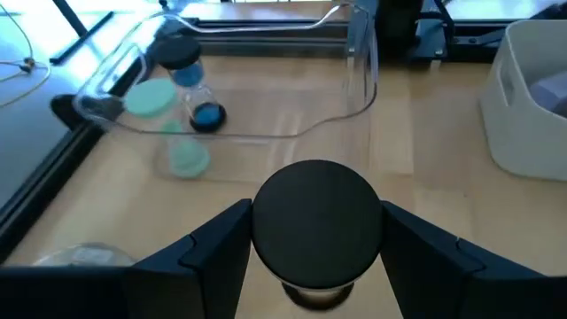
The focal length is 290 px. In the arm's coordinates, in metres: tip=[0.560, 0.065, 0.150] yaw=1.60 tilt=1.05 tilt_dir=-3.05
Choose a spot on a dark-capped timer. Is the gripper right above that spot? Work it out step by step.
Dark-capped timer: at (316, 232)
Where the gripper would land: (312, 212)
Gap right in the picture ~ 0.001 m
Gap up in the picture ~ -0.013 m
Picture right, in the arm's axes = (cos(yaw), sin(yaw)) = (cos(1.60), sin(1.60)) = (-0.029, 1.000)
Picture up, in the arm's axes = (-sin(yaw), cos(yaw)) = (-1.000, -0.029)
Move = gap right * picture right + gap up * picture up = 0.001 * (-0.029, 1.000) + (-0.013) * (-1.000, -0.029) = (0.013, 0.001) m
New position = tip + move = (0.560, 0.065) + (0.013, 0.001) = (0.573, 0.066) m
Length of the move = sqrt(0.013**2 + 0.001**2) = 0.013 m
Lined up (within 0.02 m)? 0.013 < 0.02, so yes
